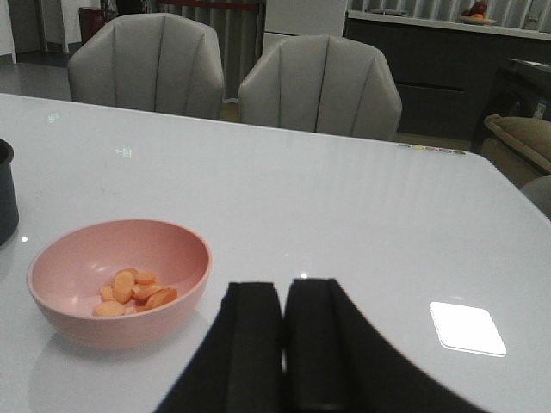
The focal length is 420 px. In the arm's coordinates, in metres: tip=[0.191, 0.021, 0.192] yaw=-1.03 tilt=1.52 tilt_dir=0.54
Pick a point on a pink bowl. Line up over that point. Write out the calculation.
Pink bowl: at (122, 332)
Spot straight below the gripper: (284, 312)
Error right in the image ≈ -0.099 m
Error up in the image ≈ 0.131 m (measured parallel to the ground, though from here the point appears below the landing spot)
Image right, in the arm's axes = (cos(yaw), sin(yaw)) = (cos(-1.03), sin(-1.03)) = (0.515, -0.857)
Image up, in the arm's axes = (-sin(yaw), cos(yaw)) = (0.857, 0.515)
Move = error right × image right + error up × image up = -0.099 × (0.515, -0.857) + 0.131 × (0.857, 0.515) = (0.061, 0.152) m
Target = tip + move = (0.191, 0.021) + (0.061, 0.152) = (0.252, 0.173) m
Length of the move = √(0.061² + 0.152²) = 0.164 m
Already lined up (within 0.02 m)? 0.164 ≥ 0.02, so no
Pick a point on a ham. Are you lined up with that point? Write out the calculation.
Ham: at (133, 292)
Spot straight below the gripper: (284, 312)
Error right in the image ≈ -0.117 m
Error up in the image ≈ 0.204 m
Image right, in the arm's axes = (cos(yaw), sin(yaw)) = (cos(-1.03), sin(-1.03)) = (0.515, -0.857)
Image up, in the arm's axes = (-sin(yaw), cos(yaw)) = (0.857, 0.515)
Move = error right × image right + error up × image up = -0.117 × (0.515, -0.857) + 0.204 × (0.857, 0.515) = (0.115, 0.205) m
Target = tip + move = (0.191, 0.021) + (0.115, 0.205) = (0.306, 0.226) m
Length of the move = √(0.115² + 0.205²) = 0.235 m
Lined up (within 0.02 m)? 0.235 ≥ 0.02, so no
